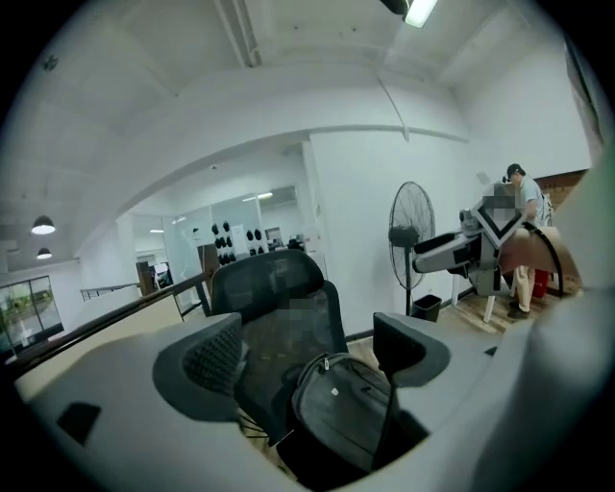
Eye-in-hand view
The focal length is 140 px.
depth difference (the spot at x=310, y=229 farther than the spot at x=409, y=199) - 145.7 cm.
the spot at x=196, y=289 minus the spot at x=317, y=367 depth - 66.8 cm.
farther of the spot at x=305, y=221 and the spot at x=259, y=139 - The spot at x=305, y=221.
line length the spot at x=317, y=367 to the spot at x=196, y=289 - 123.3 cm.
the spot at x=375, y=270 z distance from camera - 131.7 cm.
